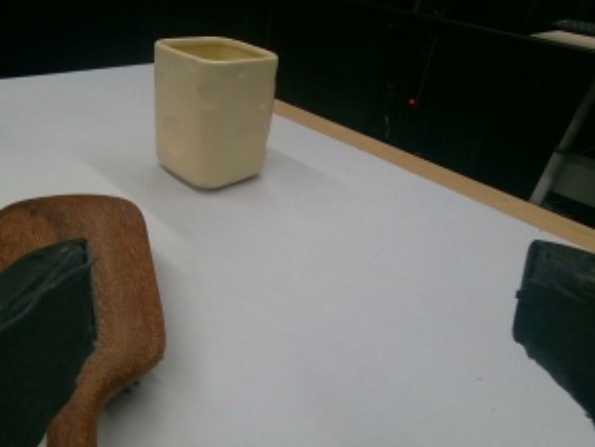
Tell me if the brush near (128, 277) is nearer to the camera than 40 cm. (Y/N)
Y.
How far apart, point to point, are the brush near (128, 277) and point (449, 370)?
18.0 cm
I want to know how far point (246, 439) is from the camera.
Close to 19.5 cm.
Out of the cup near (216, 108) and point (449, 370), which one is the farther away?
I'd go with the cup near (216, 108).
